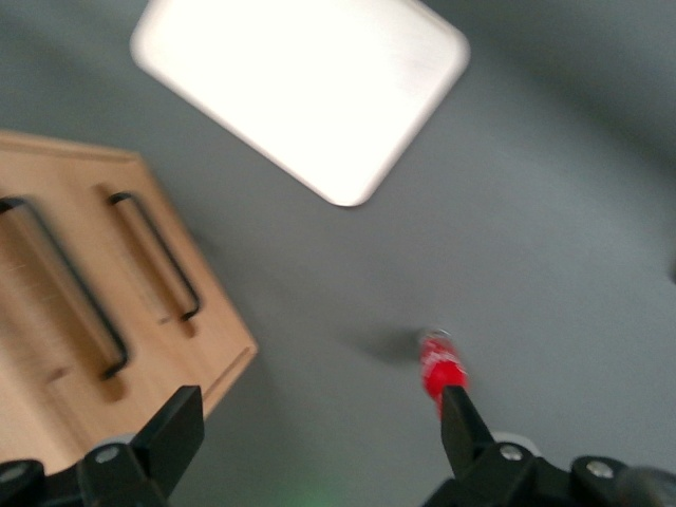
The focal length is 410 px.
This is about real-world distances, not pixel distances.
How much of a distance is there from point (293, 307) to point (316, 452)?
9.66 inches

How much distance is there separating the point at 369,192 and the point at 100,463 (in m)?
0.507

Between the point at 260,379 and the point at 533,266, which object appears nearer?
the point at 533,266

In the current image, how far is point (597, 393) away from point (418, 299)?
29.8 cm

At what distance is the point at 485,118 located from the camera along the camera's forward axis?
54.1 centimetres

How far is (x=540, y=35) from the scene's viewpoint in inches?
20.35

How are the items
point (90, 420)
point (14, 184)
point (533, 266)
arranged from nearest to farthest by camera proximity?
point (90, 420) → point (14, 184) → point (533, 266)

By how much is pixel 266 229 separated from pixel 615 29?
52.6cm

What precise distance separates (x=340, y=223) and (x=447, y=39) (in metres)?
0.281

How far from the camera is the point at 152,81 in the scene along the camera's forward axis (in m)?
0.577

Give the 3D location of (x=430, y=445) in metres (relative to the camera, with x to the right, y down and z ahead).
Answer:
(0.137, 0.299, 0.633)

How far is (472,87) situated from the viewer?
1.758ft

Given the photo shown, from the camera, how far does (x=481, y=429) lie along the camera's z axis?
0.354ft

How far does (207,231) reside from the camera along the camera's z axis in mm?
609

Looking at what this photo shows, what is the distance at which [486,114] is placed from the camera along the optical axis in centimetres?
54.1

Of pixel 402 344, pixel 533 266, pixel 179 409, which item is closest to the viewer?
pixel 179 409

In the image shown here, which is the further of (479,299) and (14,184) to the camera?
(479,299)

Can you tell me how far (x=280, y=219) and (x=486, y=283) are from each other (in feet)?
1.018

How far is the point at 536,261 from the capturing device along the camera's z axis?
56.8cm

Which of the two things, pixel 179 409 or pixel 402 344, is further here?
pixel 402 344

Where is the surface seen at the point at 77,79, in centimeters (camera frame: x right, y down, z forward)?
(-38.7, -25.5, 58.7)

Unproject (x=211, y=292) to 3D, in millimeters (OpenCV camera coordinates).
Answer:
(-190, 55, 592)

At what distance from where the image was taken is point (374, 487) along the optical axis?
656 mm
